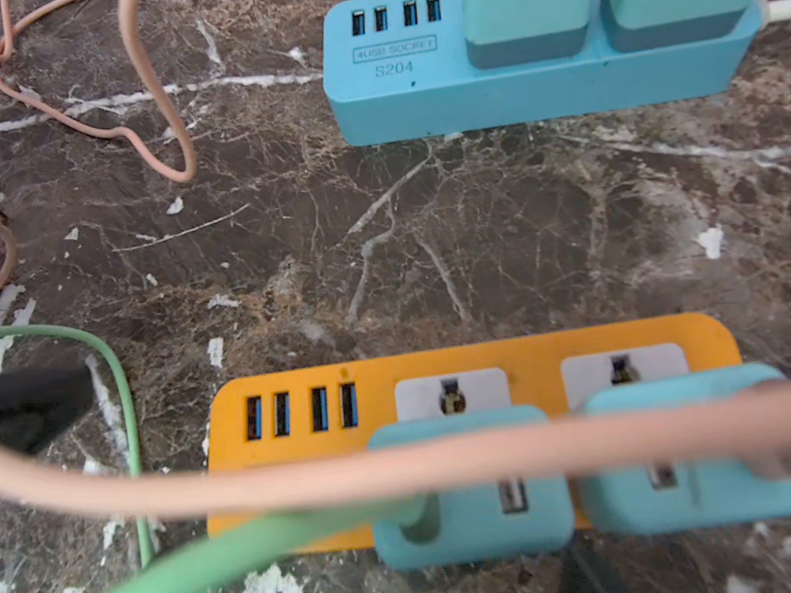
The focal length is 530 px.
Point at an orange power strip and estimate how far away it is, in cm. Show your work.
Location: (310, 412)
Endpoints: (210, 428), (738, 350)
Size in pixels = sqrt((738 - 210)**2 + (428 - 350)**2) = 534 px
Physical size ~ 15.8 cm
Depth = focal length * physical size / size in pixels = 530 * 15.8 / 534 = 15.7 cm
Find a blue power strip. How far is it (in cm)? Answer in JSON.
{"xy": [404, 88], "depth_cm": 20.3}
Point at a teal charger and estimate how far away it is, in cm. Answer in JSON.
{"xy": [515, 517], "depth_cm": 10.4}
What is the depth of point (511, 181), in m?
0.213
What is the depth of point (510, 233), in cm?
20.5
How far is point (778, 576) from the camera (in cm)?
15.2
